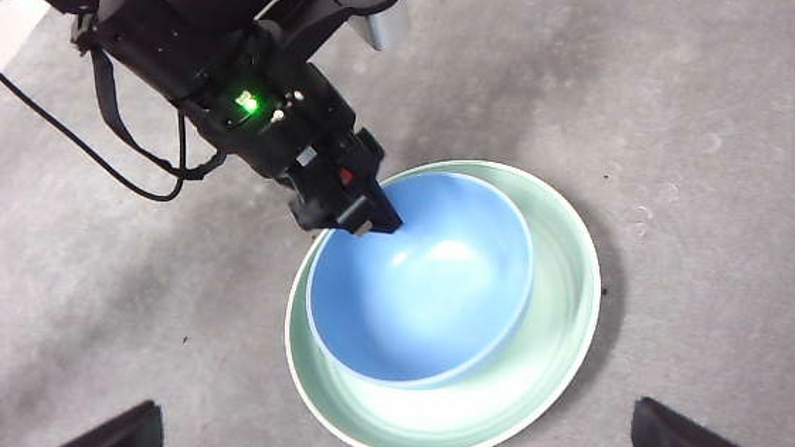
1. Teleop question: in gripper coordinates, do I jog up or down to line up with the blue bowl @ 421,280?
Down
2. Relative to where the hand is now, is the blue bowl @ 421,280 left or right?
Right
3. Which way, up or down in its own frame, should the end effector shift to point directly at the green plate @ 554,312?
Down
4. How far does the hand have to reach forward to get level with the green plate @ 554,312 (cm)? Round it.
Roughly 24cm
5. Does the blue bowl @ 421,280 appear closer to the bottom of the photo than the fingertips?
No
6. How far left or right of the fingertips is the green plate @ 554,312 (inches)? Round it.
4in to the right
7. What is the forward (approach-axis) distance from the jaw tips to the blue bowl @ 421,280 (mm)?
Roughly 282mm
